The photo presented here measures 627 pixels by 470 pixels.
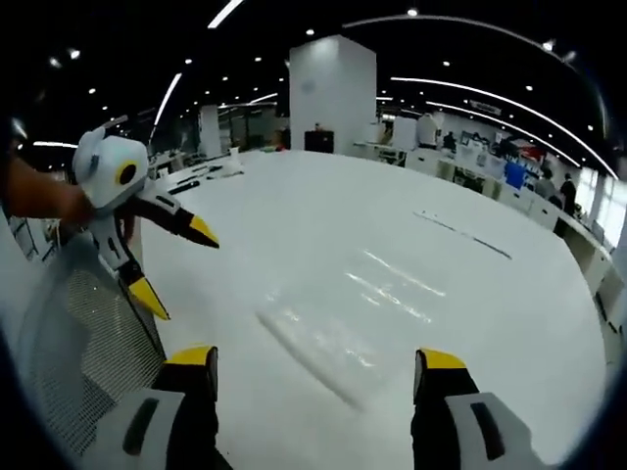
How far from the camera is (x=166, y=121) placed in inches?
133.07

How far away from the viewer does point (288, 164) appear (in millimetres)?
987

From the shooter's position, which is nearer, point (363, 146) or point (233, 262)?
point (233, 262)

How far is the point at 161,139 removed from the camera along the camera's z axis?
3.52 m

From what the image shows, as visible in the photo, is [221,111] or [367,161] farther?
[221,111]

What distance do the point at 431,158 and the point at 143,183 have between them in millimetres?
2457

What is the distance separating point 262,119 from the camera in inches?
185.63

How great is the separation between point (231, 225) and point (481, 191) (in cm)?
441.9

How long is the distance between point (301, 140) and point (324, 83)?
962 mm

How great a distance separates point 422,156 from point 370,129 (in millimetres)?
780

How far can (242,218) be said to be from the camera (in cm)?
46.4

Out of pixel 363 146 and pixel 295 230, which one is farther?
pixel 363 146

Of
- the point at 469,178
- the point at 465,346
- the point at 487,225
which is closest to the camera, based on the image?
the point at 465,346

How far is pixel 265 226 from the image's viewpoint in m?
0.42

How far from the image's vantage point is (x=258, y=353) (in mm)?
195

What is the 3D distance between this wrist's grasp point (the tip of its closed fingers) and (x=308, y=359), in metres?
0.09

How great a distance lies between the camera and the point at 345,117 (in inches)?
95.92

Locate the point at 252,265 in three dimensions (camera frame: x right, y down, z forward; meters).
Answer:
(-0.099, 0.024, 0.319)

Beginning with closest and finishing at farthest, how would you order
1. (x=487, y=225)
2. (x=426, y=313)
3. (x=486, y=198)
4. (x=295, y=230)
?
(x=426, y=313) < (x=295, y=230) < (x=487, y=225) < (x=486, y=198)

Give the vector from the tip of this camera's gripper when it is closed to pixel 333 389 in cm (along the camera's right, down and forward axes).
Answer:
(0.7, 7.5, 3.5)

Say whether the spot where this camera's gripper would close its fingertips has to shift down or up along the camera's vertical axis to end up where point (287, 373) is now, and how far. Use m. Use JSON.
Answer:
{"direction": "down", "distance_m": 0.066}

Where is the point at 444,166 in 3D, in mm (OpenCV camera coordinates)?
(1615, -1043, 2049)

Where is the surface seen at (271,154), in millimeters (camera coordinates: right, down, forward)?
(-307, -700, 1363)

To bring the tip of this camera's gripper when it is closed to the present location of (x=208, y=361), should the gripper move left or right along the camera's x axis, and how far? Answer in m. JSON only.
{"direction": "left", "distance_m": 0.062}

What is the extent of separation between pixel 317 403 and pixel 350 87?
330.8cm

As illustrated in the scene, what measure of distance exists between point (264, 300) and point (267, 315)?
0.03 m

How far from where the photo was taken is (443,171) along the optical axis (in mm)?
2082
